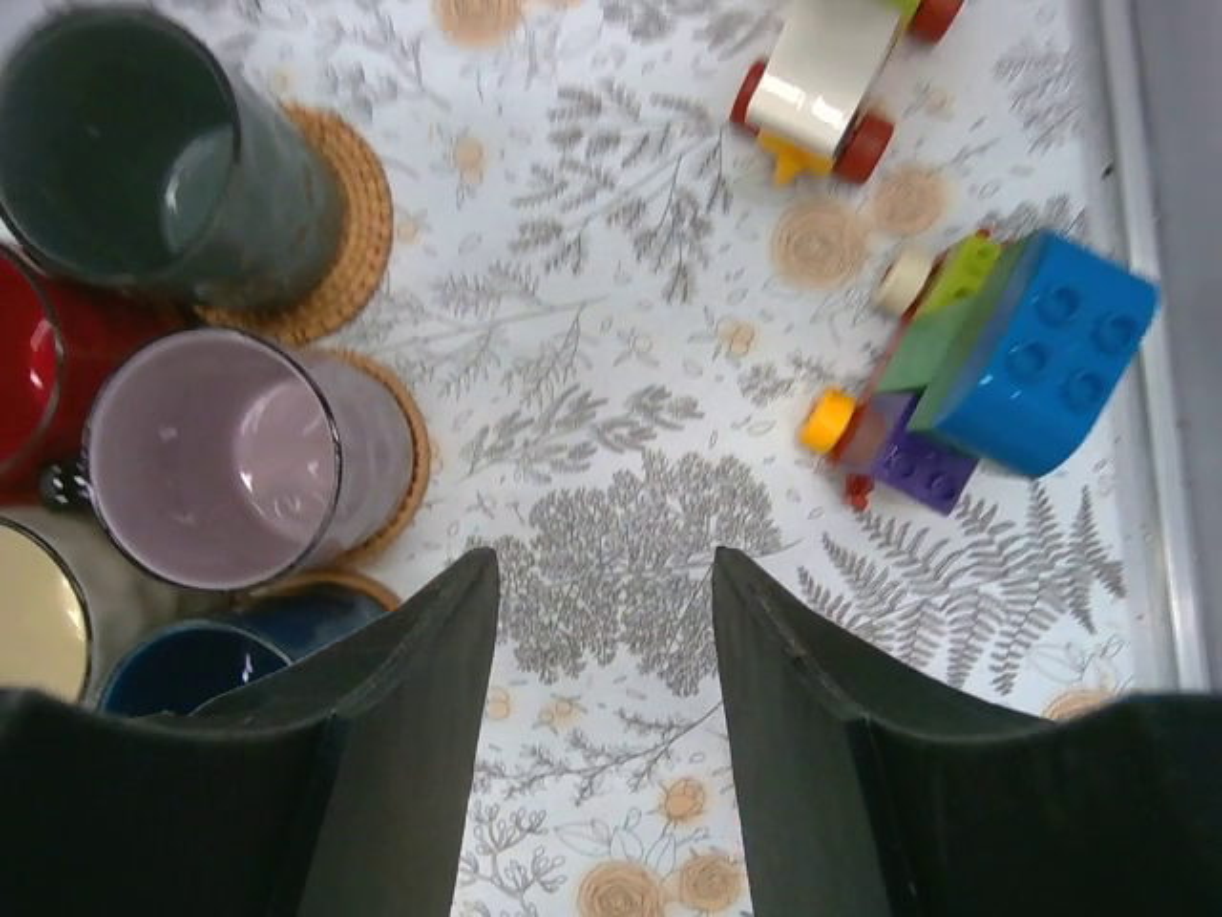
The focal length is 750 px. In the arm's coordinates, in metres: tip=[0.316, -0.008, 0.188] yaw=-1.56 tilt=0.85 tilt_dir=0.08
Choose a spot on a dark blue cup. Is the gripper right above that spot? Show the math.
Dark blue cup: at (197, 660)
Going straight down, the gripper lands at: (645, 501)
Error right in the image ≈ -0.165 m
Error up in the image ≈ -0.056 m
Image right, in the arm's axes = (cos(yaw), sin(yaw)) = (cos(-1.56), sin(-1.56)) = (0.011, -1.000)
Image up, in the arm's axes = (-sin(yaw), cos(yaw)) = (1.000, 0.011)
Move = error right × image right + error up × image up = -0.165 × (0.011, -1.000) + (-0.056) × (1.000, 0.011) = (-0.058, 0.164) m
New position = tip + move = (0.316, -0.008) + (-0.058, 0.164) = (0.258, 0.156) m
Length of the move = √((-0.058)² + 0.164²) = 0.174 m
Lined up (within 0.02 m)? 0.174 ≥ 0.02, so no
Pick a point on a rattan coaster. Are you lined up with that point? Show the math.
Rattan coaster: at (346, 291)
Going straight down, the gripper lands at: (645, 501)
Error right in the image ≈ -0.131 m
Error up in the image ≈ 0.092 m
Image right, in the arm's axes = (cos(yaw), sin(yaw)) = (cos(-1.56), sin(-1.56)) = (0.011, -1.000)
Image up, in the arm's axes = (-sin(yaw), cos(yaw)) = (1.000, 0.011)
Move = error right × image right + error up × image up = -0.131 × (0.011, -1.000) + 0.092 × (1.000, 0.011) = (0.091, 0.132) m
New position = tip + move = (0.316, -0.008) + (0.091, 0.132) = (0.407, 0.124) m
Length of the move = √(0.091² + 0.132²) = 0.160 m
Lined up (within 0.02 m)? 0.160 ≥ 0.02, so no
